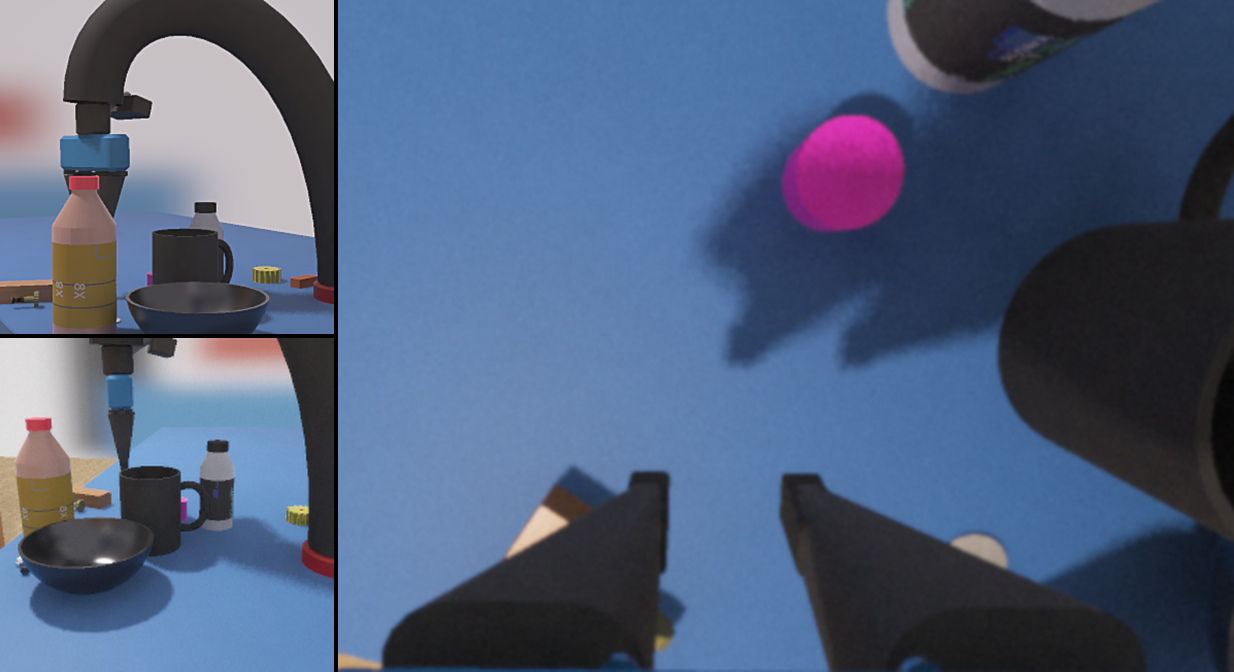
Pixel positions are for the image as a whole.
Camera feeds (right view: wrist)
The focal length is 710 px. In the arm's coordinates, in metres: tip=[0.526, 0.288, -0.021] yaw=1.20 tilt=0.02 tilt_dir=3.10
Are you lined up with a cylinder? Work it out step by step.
Cylinder: pixel (844, 174)
Where the gripper would land: (714, 421)
Error right in the picture ≈ 0.034 m
Error up in the picture ≈ 0.078 m
Picture right, in the arm's axes = (cos(yaw), sin(yaw)) = (cos(1.20), sin(1.20)) = (0.362, 0.932)
Picture up, in the arm's axes = (-sin(yaw), cos(yaw)) = (-0.932, 0.362)
Move = error right × picture right + error up × picture up = 0.034 × (0.362, 0.932) + 0.078 × (-0.932, 0.362) = (-0.060, 0.060) m
Target = tip + move = (0.526, 0.288) + (-0.060, 0.060) = (0.466, 0.348) m
Length of the move = √((-0.060)² + 0.060²) = 0.085 m
Lined up (within 0.02 m)? 0.085 ≥ 0.02, so no
